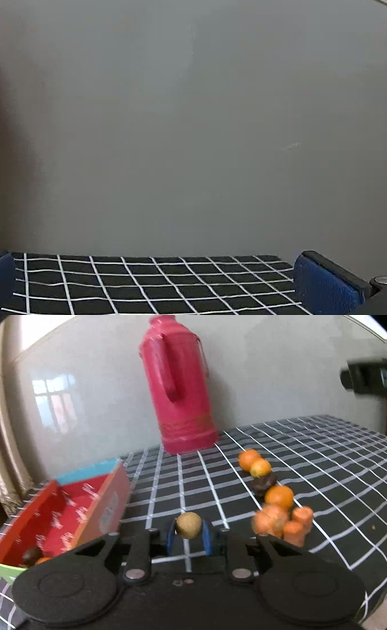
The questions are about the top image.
1. How far would I have to move to get from the spot at (166, 228) to the spot at (270, 29) in a straight line?
1: 37.5 cm
2: 24.1 cm
1: 37.5 cm
2. Find the distance between the spot at (154, 246) and the camera.
1: 64.3 cm
2: 43.7 cm
1: 64.3 cm
3. What is the depth value of the spot at (227, 184)?
1: 140.6 cm
2: 68.6 cm
2: 68.6 cm
4. How much further away from here is the spot at (378, 177) than the spot at (166, 228)?
1: 18.7 cm
2: 9.1 cm
1: 18.7 cm
5. how far between the spot at (227, 184) and the spot at (5, 31)
1: 41.5 cm
2: 60.9 cm
1: 41.5 cm
